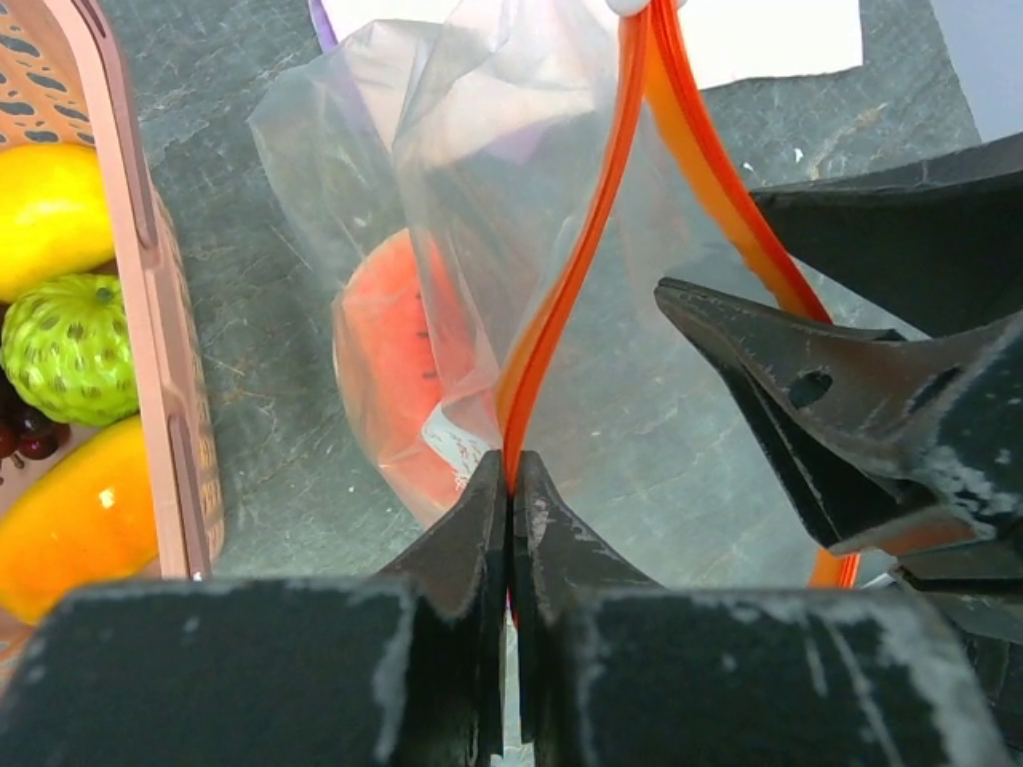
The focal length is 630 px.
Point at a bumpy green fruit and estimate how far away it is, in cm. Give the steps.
Location: (69, 366)
Edge pixels: (55, 279), (76, 422)
Apparent size = √((76 - 55)² + (422 - 279)²) = 145 px
Real size ≈ 6.7 cm
Distance from the camera = focal length · real size / apparent size = 630 · 6.7 / 145 = 29.1 cm
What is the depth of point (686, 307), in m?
0.151
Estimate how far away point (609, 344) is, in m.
0.423
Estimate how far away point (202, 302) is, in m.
0.360
